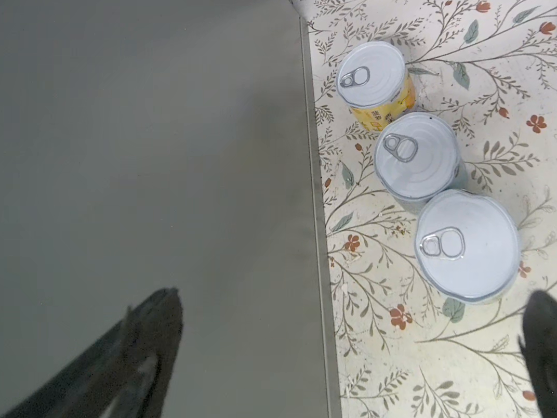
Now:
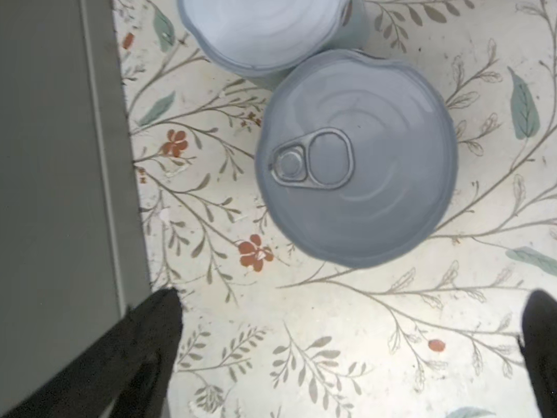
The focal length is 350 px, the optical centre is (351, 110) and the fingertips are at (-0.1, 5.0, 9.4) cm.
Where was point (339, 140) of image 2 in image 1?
[456, 234]
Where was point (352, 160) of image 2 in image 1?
[463, 244]
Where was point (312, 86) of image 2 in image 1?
[441, 206]
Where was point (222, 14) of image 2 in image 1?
[395, 171]
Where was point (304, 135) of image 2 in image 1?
[438, 231]
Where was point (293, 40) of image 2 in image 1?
[430, 184]
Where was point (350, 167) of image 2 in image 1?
[463, 248]
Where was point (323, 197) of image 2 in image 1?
[449, 264]
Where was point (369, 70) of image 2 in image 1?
[470, 199]
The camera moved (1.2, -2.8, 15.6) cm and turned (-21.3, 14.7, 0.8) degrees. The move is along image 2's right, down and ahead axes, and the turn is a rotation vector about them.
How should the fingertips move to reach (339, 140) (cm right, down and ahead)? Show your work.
In image 1: (456, 234)
Lens distortion: small, but non-square pixels can throw off triangulation
Depth by eye ≈ 13.1 cm
Right of the camera = (x - centre x) · depth / focal length = (339 - 351) · 13.1 / 350 = -0.4 cm
Down from the camera = (y - centre y) · depth / focal length = (140 - 110) · 13.1 / 350 = 1.1 cm
From the fingertips = (right, down, depth) - fingertips = (-0.4, 1.1, 13.1) - (-0.1, 5.0, 9.4) = (-0.3, -3.9, 3.7) cm
Would the fingertips close on that exact spot? no
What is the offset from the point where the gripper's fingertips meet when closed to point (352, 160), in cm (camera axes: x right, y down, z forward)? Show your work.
In image 1: (463, 244)
Lens distortion: small, but non-square pixels can throw off triangulation
Depth by eye ≈ 12.8 cm
Right of the camera = (x - centre x) · depth / focal length = (352 - 351) · 12.8 / 350 = 0.0 cm
Down from the camera = (y - centre y) · depth / focal length = (160 - 110) · 12.8 / 350 = 1.8 cm
From the fingertips = (right, down, depth) - fingertips = (0.0, 1.8, 12.8) - (-0.1, 5.0, 9.4) = (0.1, -3.2, 3.4) cm
Would the fingertips close on that exact spot? no
